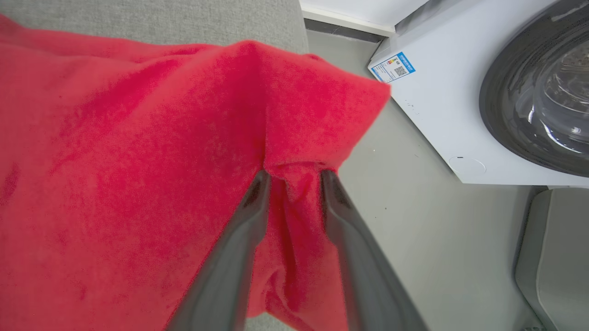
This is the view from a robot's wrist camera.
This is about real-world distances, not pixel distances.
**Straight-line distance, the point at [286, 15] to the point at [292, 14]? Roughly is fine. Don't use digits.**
one centimetre

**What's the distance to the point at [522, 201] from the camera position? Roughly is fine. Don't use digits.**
eighty-one centimetres

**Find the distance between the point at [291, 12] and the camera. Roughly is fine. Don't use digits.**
nineteen centimetres

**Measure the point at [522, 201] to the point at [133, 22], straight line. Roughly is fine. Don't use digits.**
one hundred twenty centimetres

